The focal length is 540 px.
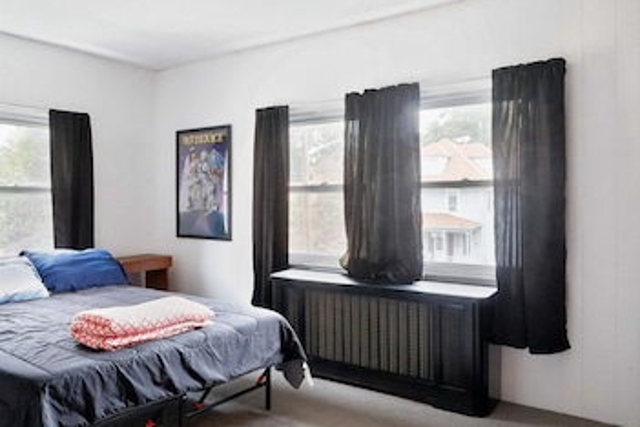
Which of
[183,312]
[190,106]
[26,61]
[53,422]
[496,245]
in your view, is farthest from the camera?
[190,106]

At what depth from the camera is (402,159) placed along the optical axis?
12.3 ft

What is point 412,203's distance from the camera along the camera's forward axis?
12.2 ft

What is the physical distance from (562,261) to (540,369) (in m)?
0.68

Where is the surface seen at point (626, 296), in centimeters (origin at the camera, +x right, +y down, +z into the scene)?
(167, 46, 318)

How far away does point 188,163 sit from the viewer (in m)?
4.94

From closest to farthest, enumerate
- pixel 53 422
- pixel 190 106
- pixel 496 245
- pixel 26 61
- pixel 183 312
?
1. pixel 53 422
2. pixel 183 312
3. pixel 496 245
4. pixel 26 61
5. pixel 190 106

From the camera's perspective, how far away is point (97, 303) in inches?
134

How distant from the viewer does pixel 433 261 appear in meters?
3.83

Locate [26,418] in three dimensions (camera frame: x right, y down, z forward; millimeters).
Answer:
(-1143, 795, 1976)

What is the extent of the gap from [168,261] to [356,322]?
2.05 m

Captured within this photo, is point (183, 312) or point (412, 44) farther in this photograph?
point (412, 44)

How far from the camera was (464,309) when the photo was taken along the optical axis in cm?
331

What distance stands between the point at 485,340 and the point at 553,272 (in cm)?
55

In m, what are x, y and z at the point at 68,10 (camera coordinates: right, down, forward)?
(-1.73, -1.40, 3.51)

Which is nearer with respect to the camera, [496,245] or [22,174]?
[496,245]

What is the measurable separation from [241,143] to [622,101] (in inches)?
109

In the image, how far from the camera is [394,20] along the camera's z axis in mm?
3879

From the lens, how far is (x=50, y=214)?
4.29m

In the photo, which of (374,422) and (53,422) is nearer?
(53,422)

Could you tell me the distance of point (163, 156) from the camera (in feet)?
16.9

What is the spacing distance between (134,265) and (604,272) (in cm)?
350

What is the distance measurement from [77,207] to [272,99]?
6.19 ft
